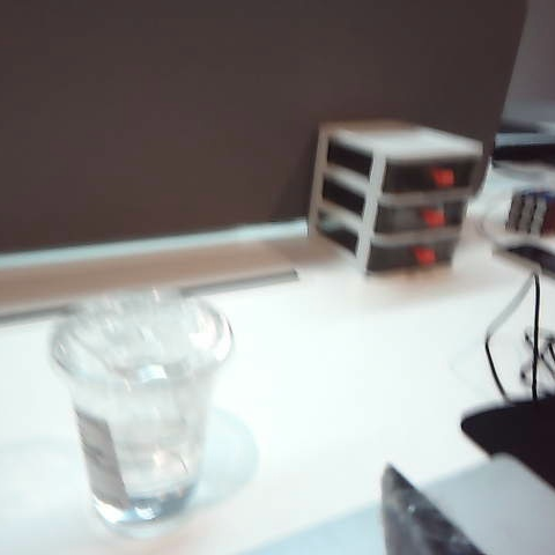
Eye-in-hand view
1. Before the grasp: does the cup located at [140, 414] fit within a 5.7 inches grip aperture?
Yes.
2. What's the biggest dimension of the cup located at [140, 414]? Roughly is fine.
5 inches.
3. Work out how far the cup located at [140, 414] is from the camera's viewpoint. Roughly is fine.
10 inches.
